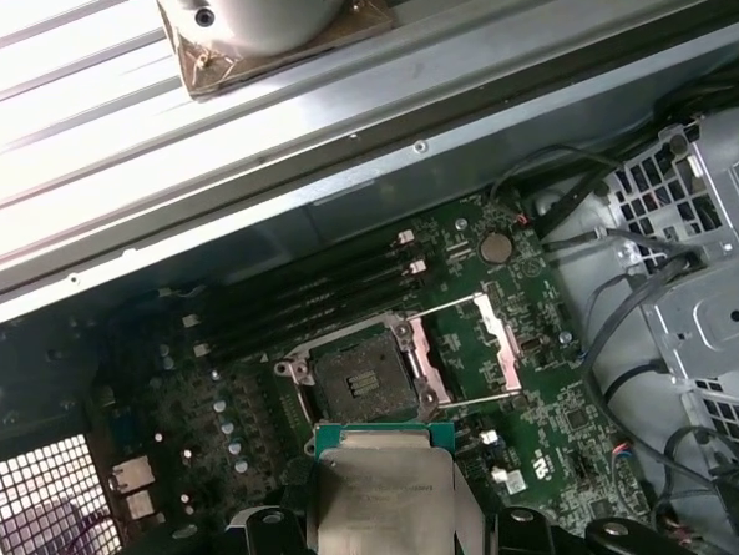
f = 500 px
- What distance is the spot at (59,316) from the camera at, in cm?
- 24.3 cm
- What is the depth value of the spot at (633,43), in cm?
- 18.9 cm
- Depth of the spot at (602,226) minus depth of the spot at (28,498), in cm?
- 12.5 cm
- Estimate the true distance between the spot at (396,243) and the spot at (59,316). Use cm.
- 19.7 cm
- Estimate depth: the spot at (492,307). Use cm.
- 33.0 cm
